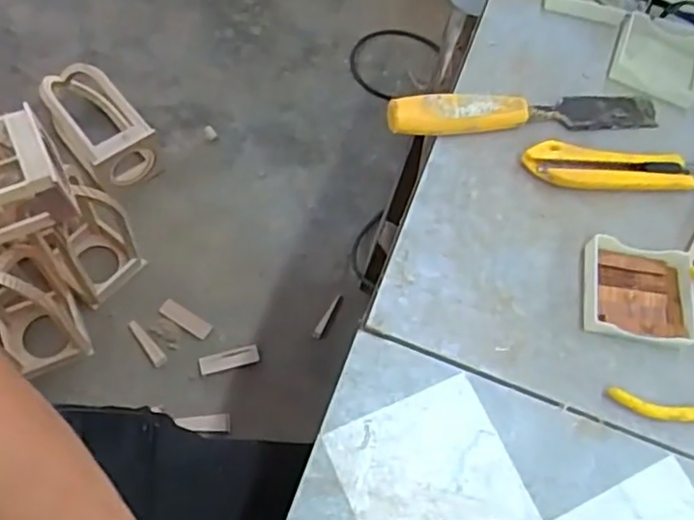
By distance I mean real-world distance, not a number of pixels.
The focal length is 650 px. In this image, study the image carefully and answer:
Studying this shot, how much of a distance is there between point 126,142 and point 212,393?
18.49 inches

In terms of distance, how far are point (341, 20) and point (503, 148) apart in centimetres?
108.4

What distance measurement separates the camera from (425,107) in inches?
19.62

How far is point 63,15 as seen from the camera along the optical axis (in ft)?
4.628

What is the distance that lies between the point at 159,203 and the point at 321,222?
1.023 ft

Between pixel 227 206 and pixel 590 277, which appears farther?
pixel 227 206

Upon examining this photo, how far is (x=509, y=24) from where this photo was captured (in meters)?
0.583

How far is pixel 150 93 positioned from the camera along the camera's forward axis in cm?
134.2

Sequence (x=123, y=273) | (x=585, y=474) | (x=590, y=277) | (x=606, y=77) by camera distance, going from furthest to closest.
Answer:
1. (x=123, y=273)
2. (x=606, y=77)
3. (x=590, y=277)
4. (x=585, y=474)

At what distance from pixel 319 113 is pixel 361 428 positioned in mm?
1055

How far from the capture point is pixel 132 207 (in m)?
1.218

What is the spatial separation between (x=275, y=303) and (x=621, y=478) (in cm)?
83.2

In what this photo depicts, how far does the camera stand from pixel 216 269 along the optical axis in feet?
3.988

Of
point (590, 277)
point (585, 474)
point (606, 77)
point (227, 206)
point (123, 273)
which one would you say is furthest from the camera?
point (227, 206)

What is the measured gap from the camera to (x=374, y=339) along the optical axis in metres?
0.440

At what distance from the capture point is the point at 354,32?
1.490 m

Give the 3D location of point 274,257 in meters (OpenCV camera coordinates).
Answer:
(-0.136, -0.005, 1.233)

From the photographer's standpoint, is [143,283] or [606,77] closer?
[606,77]

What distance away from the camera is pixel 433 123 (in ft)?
1.650

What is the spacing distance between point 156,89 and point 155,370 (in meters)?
0.594

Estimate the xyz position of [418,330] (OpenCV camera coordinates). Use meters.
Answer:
(0.049, 0.048, 0.448)

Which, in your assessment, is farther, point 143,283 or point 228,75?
point 228,75

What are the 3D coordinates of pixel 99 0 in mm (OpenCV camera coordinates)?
(-547, -572, 1438)
